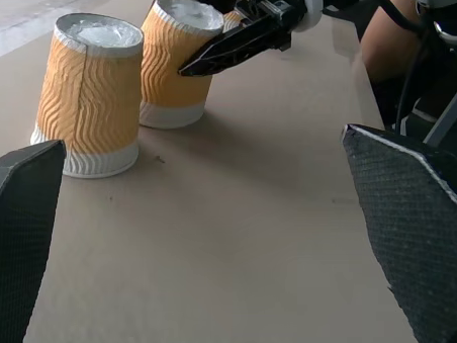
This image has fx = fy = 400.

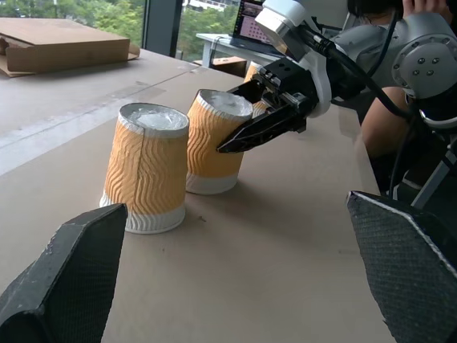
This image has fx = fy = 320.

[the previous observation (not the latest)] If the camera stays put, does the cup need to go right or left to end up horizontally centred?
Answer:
right
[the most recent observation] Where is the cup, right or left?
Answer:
left
